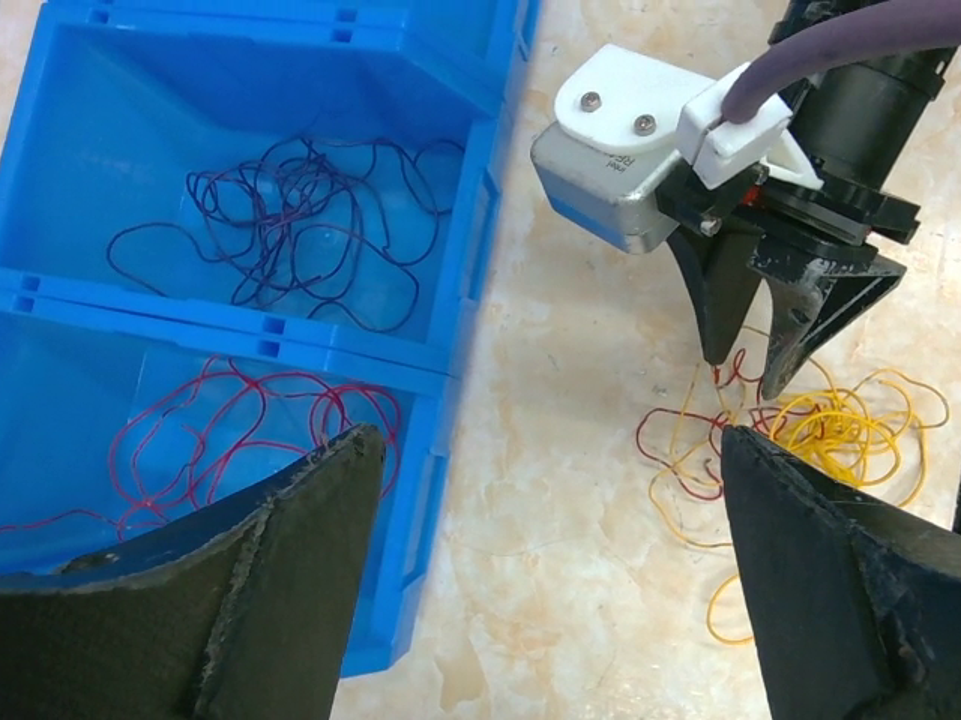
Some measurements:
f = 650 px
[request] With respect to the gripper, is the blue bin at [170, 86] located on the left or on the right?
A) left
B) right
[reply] A
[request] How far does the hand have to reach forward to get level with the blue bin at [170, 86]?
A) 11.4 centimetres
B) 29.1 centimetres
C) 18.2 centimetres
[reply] B
